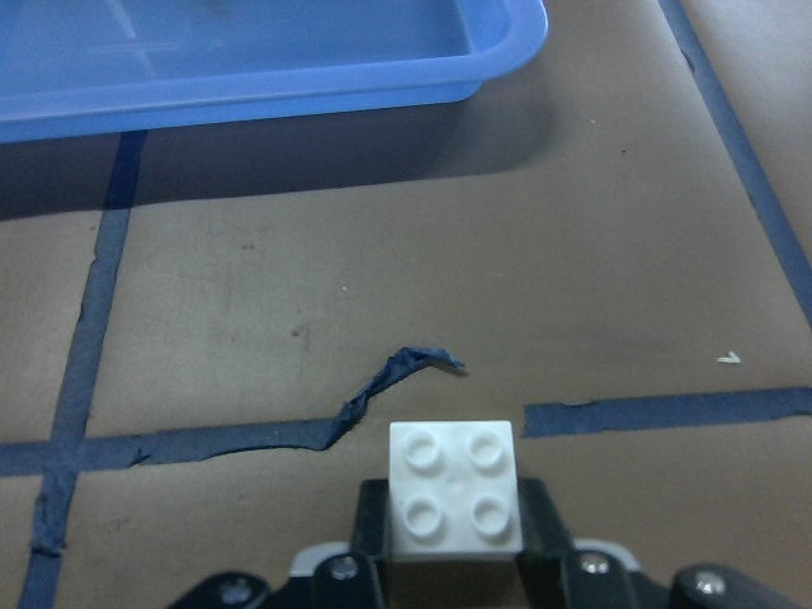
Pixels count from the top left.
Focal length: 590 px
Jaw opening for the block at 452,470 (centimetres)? 3.0 cm.
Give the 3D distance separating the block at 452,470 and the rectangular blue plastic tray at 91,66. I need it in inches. 9.2 in.
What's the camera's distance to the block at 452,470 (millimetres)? 146 mm.
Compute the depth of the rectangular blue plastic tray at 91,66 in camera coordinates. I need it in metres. 0.255 m.
